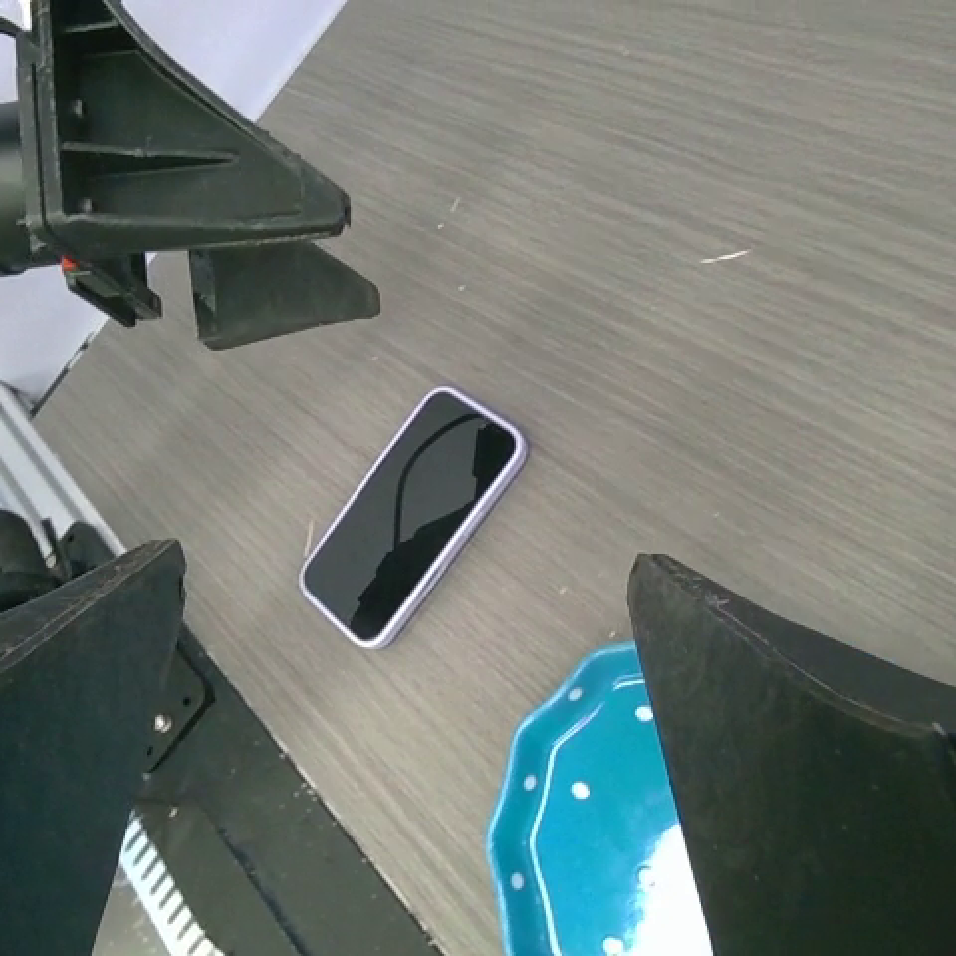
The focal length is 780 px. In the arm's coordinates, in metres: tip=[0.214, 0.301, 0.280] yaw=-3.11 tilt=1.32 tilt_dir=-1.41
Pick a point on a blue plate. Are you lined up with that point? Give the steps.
Blue plate: pixel (588, 861)
Spot straight below the gripper: (668, 719)
Error right in the image ≈ -0.041 m
Error up in the image ≈ -0.060 m
Image right, in the arm's axes = (cos(yaw), sin(yaw)) = (cos(-3.11), sin(-3.11)) = (-1.000, -0.032)
Image up, in the arm's axes = (-sin(yaw), cos(yaw)) = (0.032, -1.000)
Move = error right · image right + error up · image up = -0.041 · (-1.000, -0.032) + (-0.060) · (0.032, -1.000) = (0.039, 0.061) m
Target = tip + move = (0.214, 0.301) + (0.039, 0.061) = (0.253, 0.362) m
Length of the move = √(0.039² + 0.061²) = 0.072 m
Lined up (within 0.02 m)? 0.072 ≥ 0.02, so no
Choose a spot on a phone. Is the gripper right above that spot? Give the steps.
Phone: pixel (457, 457)
Spot straight below the gripper: (668, 719)
Error right in the image ≈ -0.097 m
Error up in the image ≈ 0.148 m
Image right, in the arm's axes = (cos(yaw), sin(yaw)) = (cos(-3.11), sin(-3.11)) = (-1.000, -0.032)
Image up, in the arm's axes = (-sin(yaw), cos(yaw)) = (0.032, -1.000)
Move = error right · image right + error up · image up = -0.097 · (-1.000, -0.032) + 0.148 · (0.032, -1.000) = (0.102, -0.145) m
Target = tip + move = (0.214, 0.301) + (0.102, -0.145) = (0.316, 0.156) m
Length of the move = √(0.102² + (-0.145)²) = 0.177 m
Lined up (within 0.02 m)? 0.177 ≥ 0.02, so no
